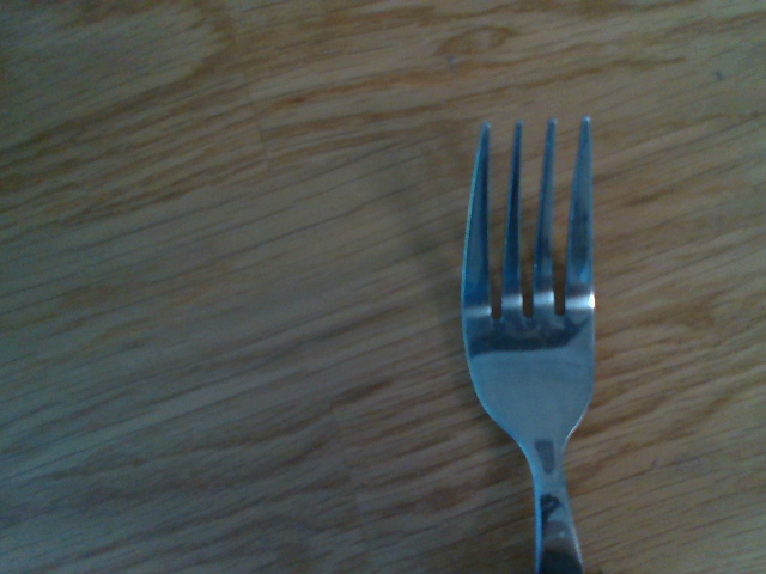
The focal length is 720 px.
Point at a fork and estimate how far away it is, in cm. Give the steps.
Location: (530, 359)
Endpoints: (464, 347), (593, 345)
Size in the image = sqrt((593 - 464)^2 + (347 - 345)^2) = 129 px
True size: about 2.7 cm
Depth = focal length * true size / size in the image = 720 * 2.7 / 129 = 15.1 cm
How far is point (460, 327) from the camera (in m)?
0.16
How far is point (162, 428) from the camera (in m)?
0.16
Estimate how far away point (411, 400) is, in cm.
15.7
